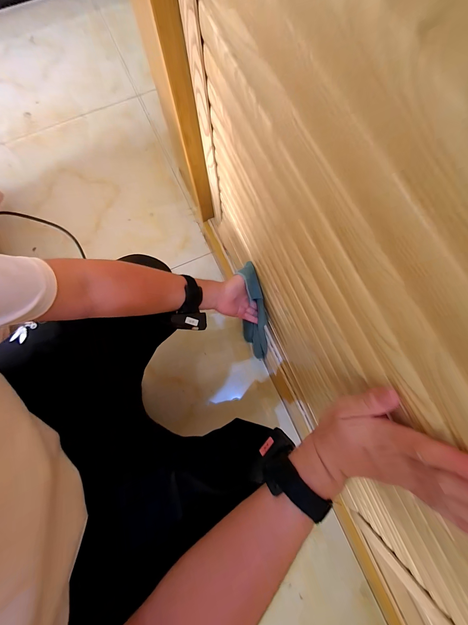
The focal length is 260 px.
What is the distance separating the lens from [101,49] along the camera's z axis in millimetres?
1064

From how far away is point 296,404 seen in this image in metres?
0.661

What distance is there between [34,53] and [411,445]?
5.867 ft

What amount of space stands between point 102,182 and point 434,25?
1.090 m

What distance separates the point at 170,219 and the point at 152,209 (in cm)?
7.7

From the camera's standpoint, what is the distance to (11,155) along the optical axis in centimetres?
96.5

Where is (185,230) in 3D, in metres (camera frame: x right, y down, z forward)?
(-0.174, -0.293, 0.904)

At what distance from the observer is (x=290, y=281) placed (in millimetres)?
395

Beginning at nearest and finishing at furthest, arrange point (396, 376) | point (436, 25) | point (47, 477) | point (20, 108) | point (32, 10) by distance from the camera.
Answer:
1. point (436, 25)
2. point (396, 376)
3. point (47, 477)
4. point (20, 108)
5. point (32, 10)

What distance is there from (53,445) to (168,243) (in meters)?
0.695

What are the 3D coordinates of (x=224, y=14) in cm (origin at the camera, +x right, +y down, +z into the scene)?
(-1.0, -29.3, 24.8)

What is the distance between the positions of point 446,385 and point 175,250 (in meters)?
0.837

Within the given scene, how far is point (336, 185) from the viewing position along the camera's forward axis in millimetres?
199

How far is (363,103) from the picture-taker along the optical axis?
14.8cm

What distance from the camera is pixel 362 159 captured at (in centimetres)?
16.8

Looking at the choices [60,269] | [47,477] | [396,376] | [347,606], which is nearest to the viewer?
[396,376]

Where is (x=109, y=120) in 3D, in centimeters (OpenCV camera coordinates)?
(-48.7, -74.9, 98.7)

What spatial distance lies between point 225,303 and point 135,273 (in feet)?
0.648

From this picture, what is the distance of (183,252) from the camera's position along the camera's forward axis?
88.8cm

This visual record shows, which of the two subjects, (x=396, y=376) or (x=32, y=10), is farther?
(x=32, y=10)

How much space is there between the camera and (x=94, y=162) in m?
0.960

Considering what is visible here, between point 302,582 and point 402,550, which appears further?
point 302,582

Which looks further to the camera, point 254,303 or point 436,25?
point 254,303
